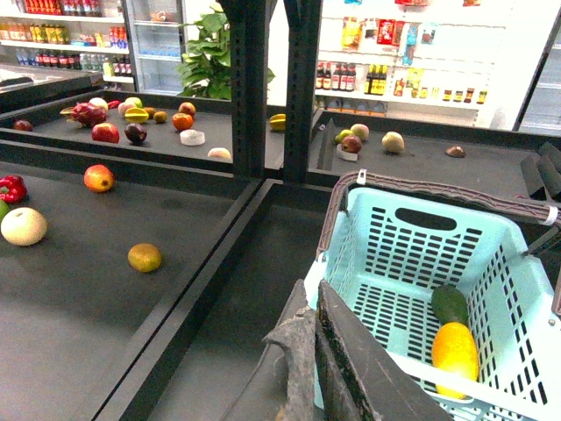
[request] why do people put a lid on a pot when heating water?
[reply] the lid keeps the heat in, so the water boils faster.
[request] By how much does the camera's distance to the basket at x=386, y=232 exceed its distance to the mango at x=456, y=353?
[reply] 15.7 centimeters behind.
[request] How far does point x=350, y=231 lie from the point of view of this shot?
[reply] Estimated at 60.4 centimeters.
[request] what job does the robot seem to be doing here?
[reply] it looks like it's picking fruit from the display and putting it into a shopping basket.
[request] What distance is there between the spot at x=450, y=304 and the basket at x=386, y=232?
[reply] I get 16.6 centimeters.
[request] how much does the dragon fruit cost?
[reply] can't tell from the photo
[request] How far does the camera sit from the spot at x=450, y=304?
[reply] It's roughly 60.5 centimeters from the lens.
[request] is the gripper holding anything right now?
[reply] no, it doesn't seem to be holding anything.
